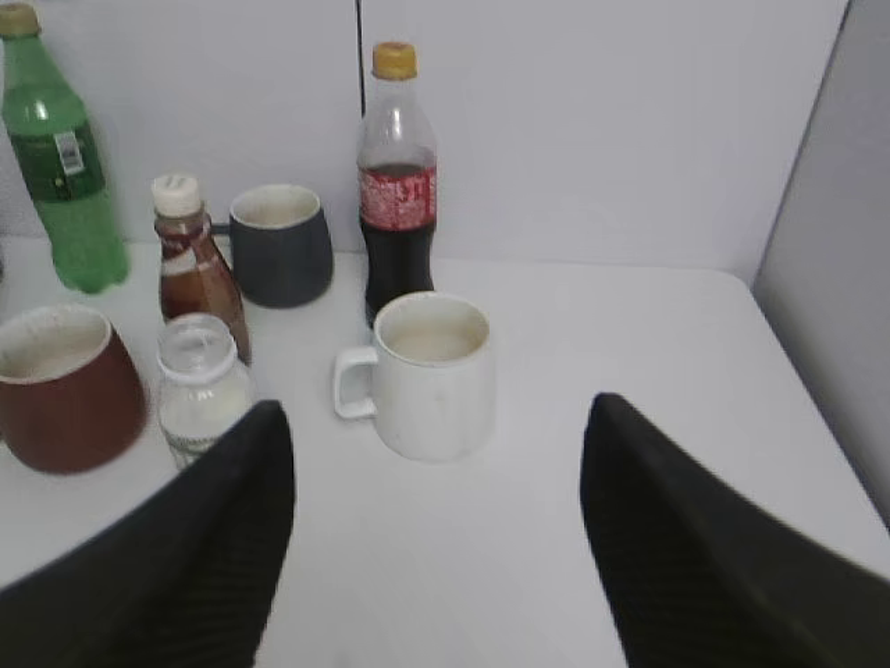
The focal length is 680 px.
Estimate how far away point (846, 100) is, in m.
0.54
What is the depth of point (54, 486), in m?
0.45
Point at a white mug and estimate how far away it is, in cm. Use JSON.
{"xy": [419, 369], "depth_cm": 42.8}
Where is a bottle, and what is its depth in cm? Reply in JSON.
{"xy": [45, 114], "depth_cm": 52.7}
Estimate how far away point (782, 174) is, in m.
0.62
